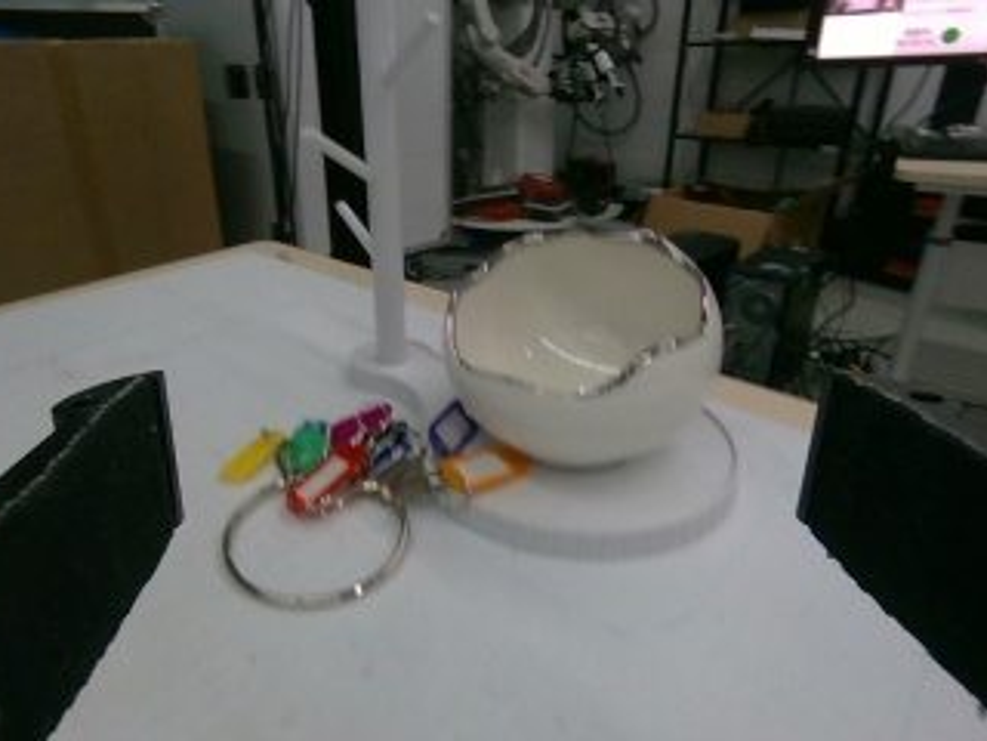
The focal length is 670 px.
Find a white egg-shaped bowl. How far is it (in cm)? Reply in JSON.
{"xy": [584, 368], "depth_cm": 37.5}
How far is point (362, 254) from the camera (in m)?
1.633
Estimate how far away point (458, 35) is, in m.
2.624
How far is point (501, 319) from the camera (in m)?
0.370
